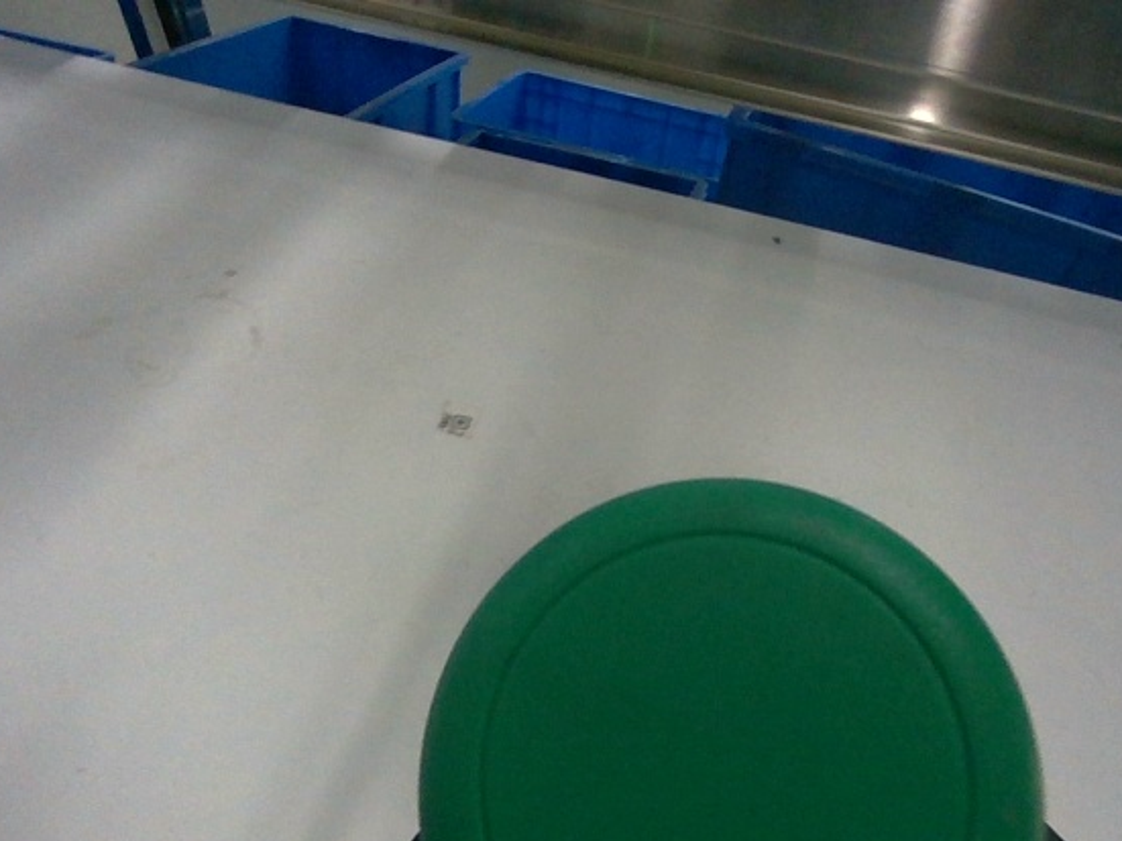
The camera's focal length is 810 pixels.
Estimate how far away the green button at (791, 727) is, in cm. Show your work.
Real span ≈ 4.8 cm
Endpoints: (426, 727), (1031, 727)
Apparent span = 1031 - 426 = 605 px
Depth = focal length * real span / apparent span = 810 * 4.8 / 605 = 6.4 cm
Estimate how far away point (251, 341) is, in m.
0.393
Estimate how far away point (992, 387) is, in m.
0.442
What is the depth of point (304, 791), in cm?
25.7
